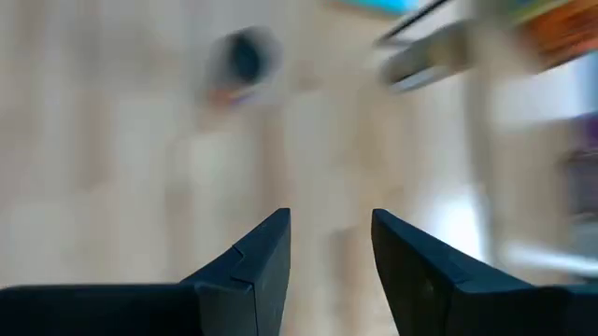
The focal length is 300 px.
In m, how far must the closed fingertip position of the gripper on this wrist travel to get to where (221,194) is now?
0.26

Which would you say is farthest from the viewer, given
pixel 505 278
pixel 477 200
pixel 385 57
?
pixel 477 200

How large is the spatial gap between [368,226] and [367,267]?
56mm

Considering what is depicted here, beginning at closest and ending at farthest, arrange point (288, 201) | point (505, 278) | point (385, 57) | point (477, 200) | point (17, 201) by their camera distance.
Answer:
point (505, 278) < point (17, 201) < point (288, 201) < point (385, 57) < point (477, 200)

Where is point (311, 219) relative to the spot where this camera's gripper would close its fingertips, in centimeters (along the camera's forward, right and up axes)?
(27.6, -0.1, -4.6)

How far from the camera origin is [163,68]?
1.075 feet

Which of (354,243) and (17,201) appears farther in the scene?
(354,243)

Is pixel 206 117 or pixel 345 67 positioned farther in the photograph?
pixel 345 67

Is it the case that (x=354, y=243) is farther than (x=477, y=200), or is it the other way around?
(x=477, y=200)

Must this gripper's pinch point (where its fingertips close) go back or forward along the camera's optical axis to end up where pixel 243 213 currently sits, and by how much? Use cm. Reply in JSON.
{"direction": "forward", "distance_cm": 24.2}

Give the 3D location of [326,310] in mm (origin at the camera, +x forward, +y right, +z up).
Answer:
(385, 29, -180)

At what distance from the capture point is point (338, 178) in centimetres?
40.6

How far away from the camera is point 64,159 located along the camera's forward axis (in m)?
0.29

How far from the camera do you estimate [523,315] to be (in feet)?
0.14

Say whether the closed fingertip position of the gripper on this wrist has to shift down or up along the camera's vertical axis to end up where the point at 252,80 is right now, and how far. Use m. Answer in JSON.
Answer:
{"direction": "up", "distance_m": 0.094}

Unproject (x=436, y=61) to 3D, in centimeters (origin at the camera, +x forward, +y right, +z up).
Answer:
(34.3, 15.1, 12.3)

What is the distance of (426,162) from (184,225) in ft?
1.18

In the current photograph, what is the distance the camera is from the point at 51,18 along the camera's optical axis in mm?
291

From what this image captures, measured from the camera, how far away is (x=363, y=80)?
43.3cm

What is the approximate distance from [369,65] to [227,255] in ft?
1.39

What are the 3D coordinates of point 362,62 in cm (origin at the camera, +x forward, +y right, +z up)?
(43.5, 8.4, 15.4)

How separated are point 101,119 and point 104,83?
0.120 feet

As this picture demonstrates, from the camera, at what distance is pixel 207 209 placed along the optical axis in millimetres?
336

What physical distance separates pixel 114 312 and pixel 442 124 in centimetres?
52.7

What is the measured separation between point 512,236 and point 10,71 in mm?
577

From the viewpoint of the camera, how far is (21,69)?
0.914ft

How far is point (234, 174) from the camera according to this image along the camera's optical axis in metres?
0.35
